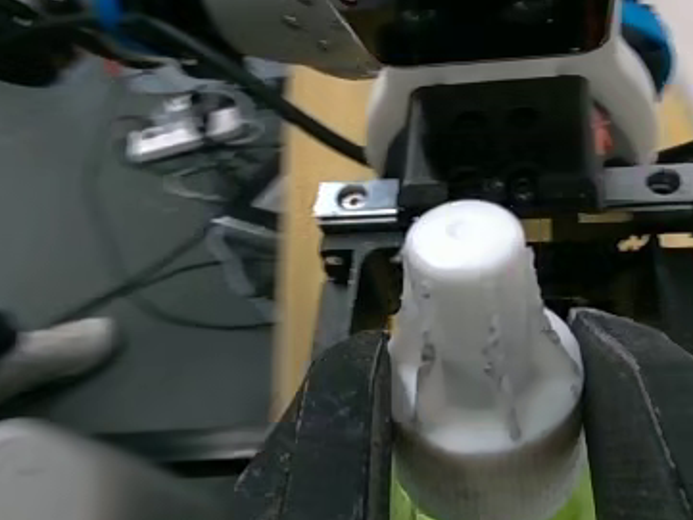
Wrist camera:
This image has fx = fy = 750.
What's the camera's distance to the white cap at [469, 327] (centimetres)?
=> 8.1 centimetres
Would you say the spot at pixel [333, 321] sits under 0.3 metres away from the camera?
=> yes
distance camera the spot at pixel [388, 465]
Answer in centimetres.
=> 7.5 centimetres
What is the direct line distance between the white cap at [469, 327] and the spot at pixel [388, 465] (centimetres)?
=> 1.7 centimetres
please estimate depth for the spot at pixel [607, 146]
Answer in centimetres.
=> 16.9 centimetres
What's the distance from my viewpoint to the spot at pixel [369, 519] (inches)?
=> 2.5 inches
